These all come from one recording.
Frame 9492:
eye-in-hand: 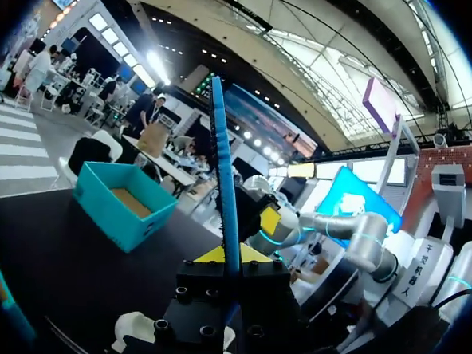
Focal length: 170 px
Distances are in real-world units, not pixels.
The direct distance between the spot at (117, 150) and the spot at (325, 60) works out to five hundred fifty-three centimetres.
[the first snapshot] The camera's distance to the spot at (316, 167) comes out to five hundred twenty-four centimetres.
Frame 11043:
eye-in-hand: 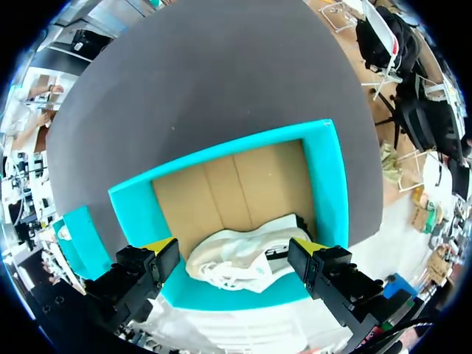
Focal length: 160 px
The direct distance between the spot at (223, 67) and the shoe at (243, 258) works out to forty centimetres.
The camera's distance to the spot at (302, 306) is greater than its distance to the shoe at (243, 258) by thirteen centimetres.
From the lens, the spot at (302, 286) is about twenty-four centimetres away.
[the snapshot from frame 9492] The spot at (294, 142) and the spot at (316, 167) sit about one hundred seventy-three centimetres from each other.
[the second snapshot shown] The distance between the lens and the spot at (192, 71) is twenty-nine centimetres.
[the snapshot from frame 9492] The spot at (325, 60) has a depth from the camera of three hundred sixty-three centimetres.
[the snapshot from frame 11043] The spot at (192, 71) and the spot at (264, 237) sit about forty centimetres from each other.
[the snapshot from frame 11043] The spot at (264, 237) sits twenty-seven centimetres from the camera.
